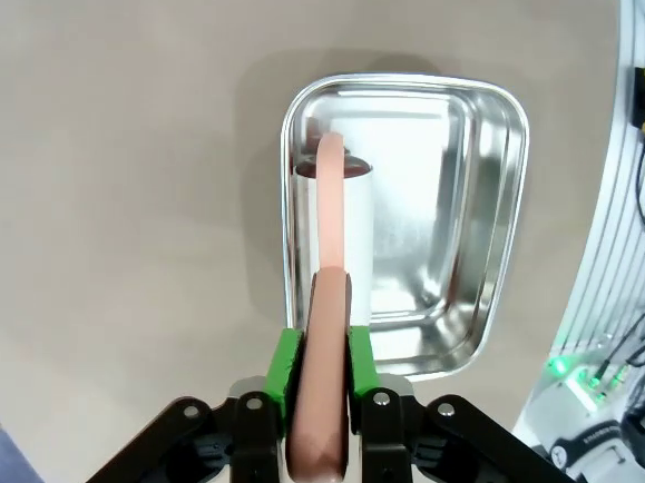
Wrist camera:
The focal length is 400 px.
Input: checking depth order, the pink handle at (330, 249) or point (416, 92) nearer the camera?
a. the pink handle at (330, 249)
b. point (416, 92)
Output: a
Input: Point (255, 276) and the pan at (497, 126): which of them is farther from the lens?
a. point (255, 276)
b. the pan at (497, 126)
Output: a
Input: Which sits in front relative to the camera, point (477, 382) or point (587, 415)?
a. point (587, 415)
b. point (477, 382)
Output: b
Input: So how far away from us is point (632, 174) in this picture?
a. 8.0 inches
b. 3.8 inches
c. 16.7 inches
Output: c
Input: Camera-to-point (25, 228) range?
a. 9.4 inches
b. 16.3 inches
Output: a
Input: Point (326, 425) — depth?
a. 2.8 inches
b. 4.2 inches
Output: b
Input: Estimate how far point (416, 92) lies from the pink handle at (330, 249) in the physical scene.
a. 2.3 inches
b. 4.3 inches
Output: b
